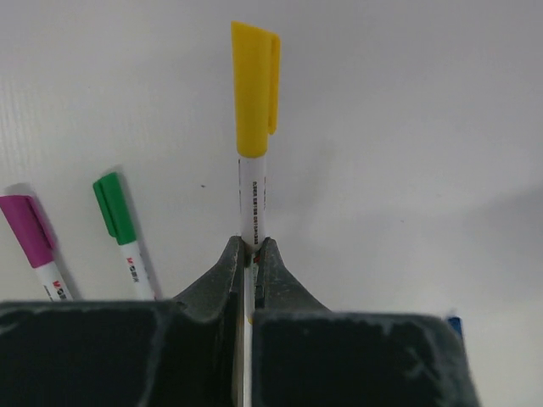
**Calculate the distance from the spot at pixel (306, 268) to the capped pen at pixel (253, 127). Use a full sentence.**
The distance separating the spot at pixel (306, 268) and the capped pen at pixel (253, 127) is roughly 14.3 cm.

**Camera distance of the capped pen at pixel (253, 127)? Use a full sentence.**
The scene depth at the capped pen at pixel (253, 127) is 10.8 cm.

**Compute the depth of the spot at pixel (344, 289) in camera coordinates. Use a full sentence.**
The camera sees the spot at pixel (344, 289) at a depth of 23.9 cm.

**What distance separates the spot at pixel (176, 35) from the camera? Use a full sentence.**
The camera sees the spot at pixel (176, 35) at a depth of 19.9 cm.

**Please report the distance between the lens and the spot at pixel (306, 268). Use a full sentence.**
The spot at pixel (306, 268) is at a depth of 23.0 cm.

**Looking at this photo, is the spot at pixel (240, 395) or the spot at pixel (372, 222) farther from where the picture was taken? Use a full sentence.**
Between the spot at pixel (240, 395) and the spot at pixel (372, 222), the greater distance from the camera belongs to the spot at pixel (372, 222).

